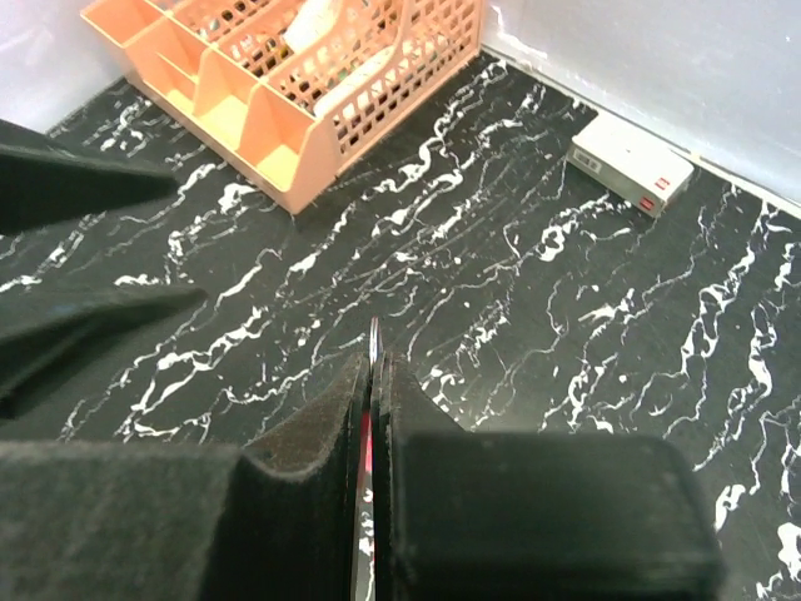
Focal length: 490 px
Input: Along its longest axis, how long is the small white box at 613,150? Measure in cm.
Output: 11.5
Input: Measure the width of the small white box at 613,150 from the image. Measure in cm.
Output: 6.7
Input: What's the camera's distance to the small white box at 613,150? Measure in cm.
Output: 49.9
